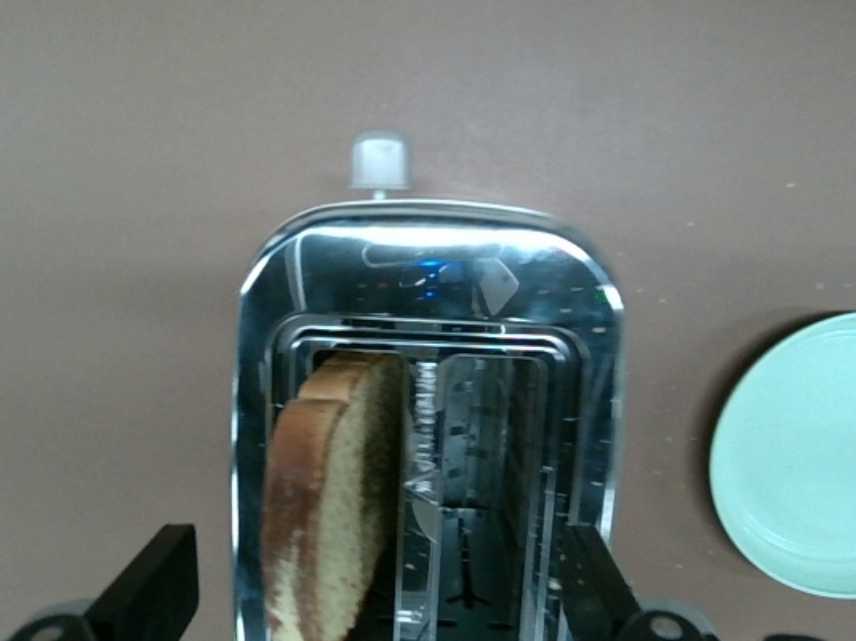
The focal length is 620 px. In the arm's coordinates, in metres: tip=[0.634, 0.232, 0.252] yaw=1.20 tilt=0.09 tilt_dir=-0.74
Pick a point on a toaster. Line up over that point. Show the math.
Toaster: pixel (431, 441)
Where the gripper would land: (400, 432)
Gap right in the image ≈ 0.012 m
Gap up in the image ≈ -0.004 m
Image right, in the arm's axes = (cos(yaw), sin(yaw)) = (cos(1.20), sin(1.20)) = (0.362, 0.932)
Image up, in the arm's axes = (-sin(yaw), cos(yaw)) = (-0.932, 0.362)
Move = gap right * image right + gap up * image up = 0.012 * (0.362, 0.932) + (-0.004) * (-0.932, 0.362) = (0.008, 0.010) m
Target = tip + move = (0.634, 0.232) + (0.008, 0.010) = (0.642, 0.242) m
Distance to move = sqrt(0.008^2 + 0.010^2) = 0.013 m
Lined up before moving (within 0.02 m)? 0.013 < 0.02, so yes
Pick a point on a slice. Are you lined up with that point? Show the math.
Slice: pixel (333, 505)
Where the gripper would land: (400, 432)
Gap right in the image ≈ -0.021 m
Gap up in the image ≈ -0.012 m
Image right, in the arm's axes = (cos(yaw), sin(yaw)) = (cos(1.20), sin(1.20)) = (0.362, 0.932)
Image up, in the arm's axes = (-sin(yaw), cos(yaw)) = (-0.932, 0.362)
Move = gap right * image right + gap up * image up = -0.021 * (0.362, 0.932) + (-0.012) * (-0.932, 0.362) = (0.004, -0.024) m
Target = tip + move = (0.634, 0.232) + (0.004, -0.024) = (0.638, 0.208) m
Distance to move = sqrt(0.004^2 + (-0.024)^2) = 0.024 m
Lined up (within 0.02 m)? 0.024 >= 0.02, so no
